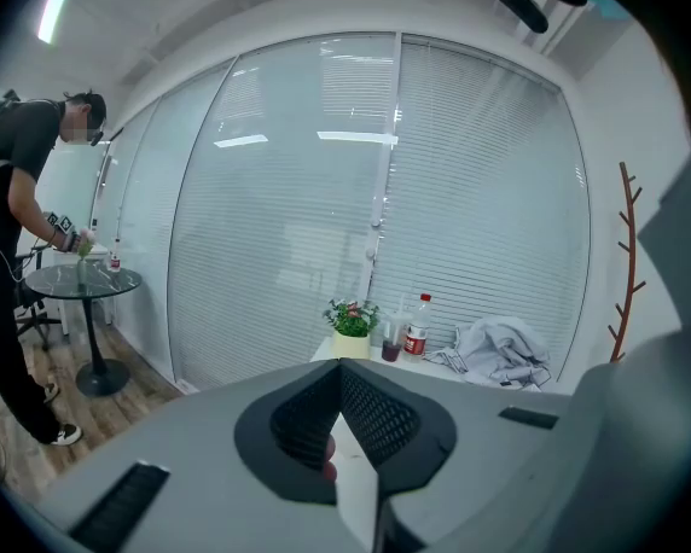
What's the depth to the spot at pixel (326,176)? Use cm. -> Depth: 62.6 cm.
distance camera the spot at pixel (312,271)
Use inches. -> Depth: 26.2 in.
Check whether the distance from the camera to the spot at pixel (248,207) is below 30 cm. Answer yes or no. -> no
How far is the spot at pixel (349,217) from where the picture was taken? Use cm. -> I'd estimate 62.6 cm.
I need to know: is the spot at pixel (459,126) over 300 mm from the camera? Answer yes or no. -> yes
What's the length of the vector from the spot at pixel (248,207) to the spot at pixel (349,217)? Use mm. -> I'd say 445 mm.
